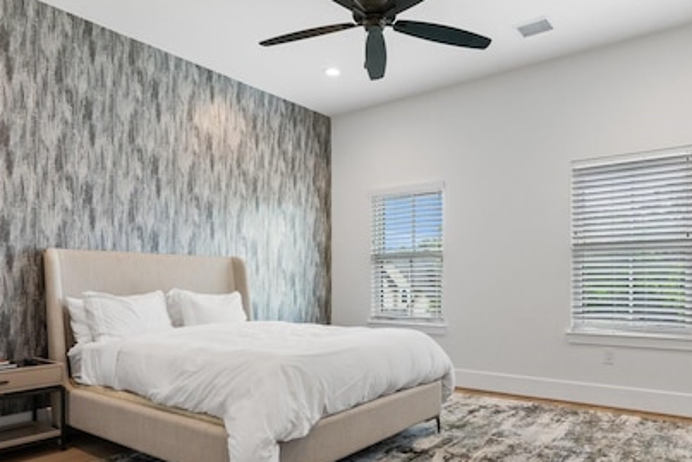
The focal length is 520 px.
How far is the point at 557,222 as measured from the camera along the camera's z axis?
178 inches

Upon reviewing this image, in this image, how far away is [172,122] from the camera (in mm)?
4767

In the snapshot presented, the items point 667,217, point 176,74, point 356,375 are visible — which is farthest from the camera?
point 176,74

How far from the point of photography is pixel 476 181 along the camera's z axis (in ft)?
16.6

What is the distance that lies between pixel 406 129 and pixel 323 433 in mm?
3851

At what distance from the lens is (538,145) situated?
469cm

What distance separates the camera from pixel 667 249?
12.9ft

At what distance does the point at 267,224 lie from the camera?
5.53m

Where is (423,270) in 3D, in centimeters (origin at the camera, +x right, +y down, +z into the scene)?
(83, 43, 545)

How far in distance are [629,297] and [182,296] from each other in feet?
11.8

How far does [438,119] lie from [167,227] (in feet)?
9.28

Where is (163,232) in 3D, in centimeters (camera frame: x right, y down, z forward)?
(-154, 3, 461)

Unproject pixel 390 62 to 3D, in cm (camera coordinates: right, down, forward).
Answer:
(42, -149, 485)

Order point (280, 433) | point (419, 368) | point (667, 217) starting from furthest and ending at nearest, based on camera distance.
point (667, 217)
point (419, 368)
point (280, 433)

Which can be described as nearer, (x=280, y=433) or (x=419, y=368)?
(x=280, y=433)

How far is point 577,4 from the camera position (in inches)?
148

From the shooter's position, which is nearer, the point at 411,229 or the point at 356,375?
the point at 356,375

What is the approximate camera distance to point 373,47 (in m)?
3.26

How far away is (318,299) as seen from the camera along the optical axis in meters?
6.06

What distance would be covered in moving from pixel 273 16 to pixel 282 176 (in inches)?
75.8

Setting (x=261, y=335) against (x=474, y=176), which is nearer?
(x=261, y=335)

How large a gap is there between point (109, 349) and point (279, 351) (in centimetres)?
136

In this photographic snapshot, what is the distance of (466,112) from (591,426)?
3136 mm
